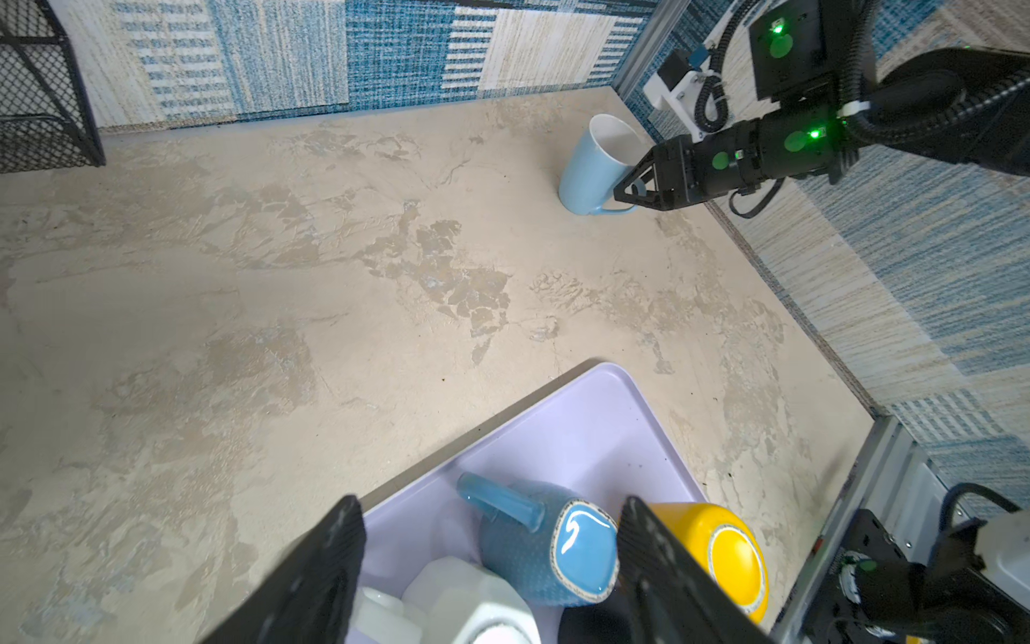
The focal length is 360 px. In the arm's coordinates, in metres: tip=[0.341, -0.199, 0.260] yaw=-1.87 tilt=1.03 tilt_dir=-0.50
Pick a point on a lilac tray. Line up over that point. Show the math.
Lilac tray: pixel (585, 424)
Spot straight below the gripper: (404, 531)
Error right in the picture ≈ 0.175 m
Error up in the picture ≈ 0.092 m
Picture right, in the arm's axes = (cos(yaw), sin(yaw)) = (cos(-1.87), sin(-1.87)) = (-0.295, -0.956)
Picture up, in the arm's axes = (-sin(yaw), cos(yaw)) = (0.956, -0.295)
Move = error right × picture right + error up × picture up = 0.175 × (-0.295, -0.956) + 0.092 × (0.956, -0.295) = (0.036, -0.194) m
New position = tip + move = (0.341, -0.199) + (0.036, -0.194) = (0.377, -0.393) m
Length of the move = √(0.036² + (-0.194)²) = 0.197 m
Already lined up (within 0.02 m)? 0.197 ≥ 0.02, so no
